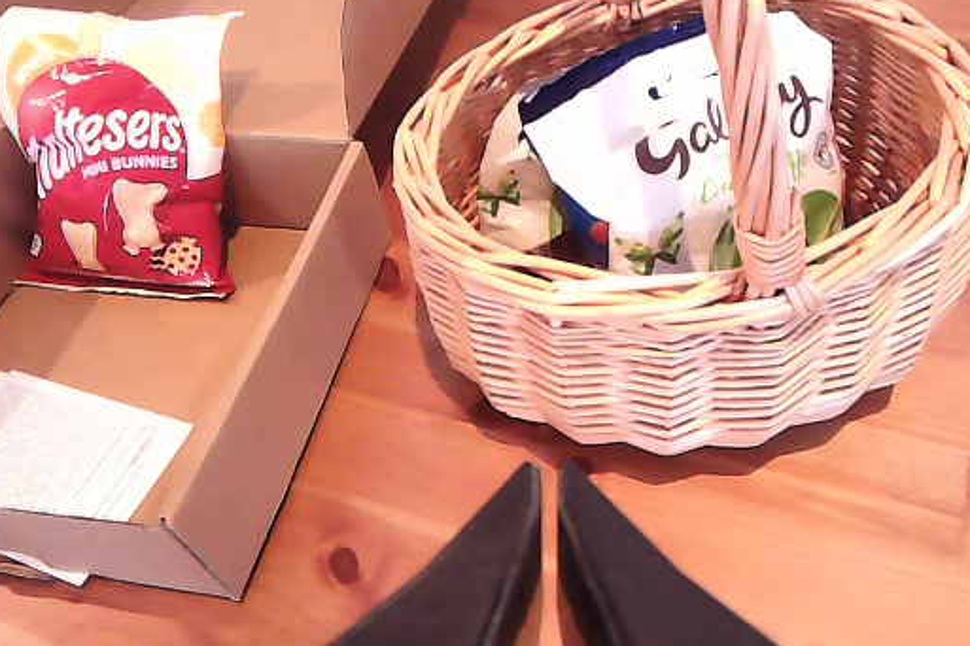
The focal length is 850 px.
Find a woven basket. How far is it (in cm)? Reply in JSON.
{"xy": [670, 363], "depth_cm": 28.9}
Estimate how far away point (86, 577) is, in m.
0.35
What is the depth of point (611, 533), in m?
0.10
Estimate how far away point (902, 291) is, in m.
0.29
